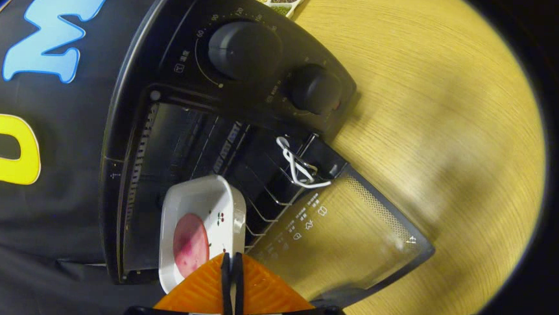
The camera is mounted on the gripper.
**Question:** How far is pixel [316, 141] from me, looking through this camera in cm?
**Answer:** Maybe 18.3 centimeters.

**Question:** What is the distance between the camera and pixel [173, 24] in cm?
**Answer:** Estimated at 7.2 centimeters.

**Question:** What depth does the camera see pixel [353, 239] at in cm?
**Answer:** Looks like 18.2 centimeters.

**Question:** what depth is pixel [342, 245] at
(Unit: cm)
**Answer:** 18.8 centimeters, roughly.

**Question:** Could you tell me how far apart pixel [161, 21] and pixel [173, 24] really are in cm?
**Answer:** Roughly 0.7 centimeters in a straight line.

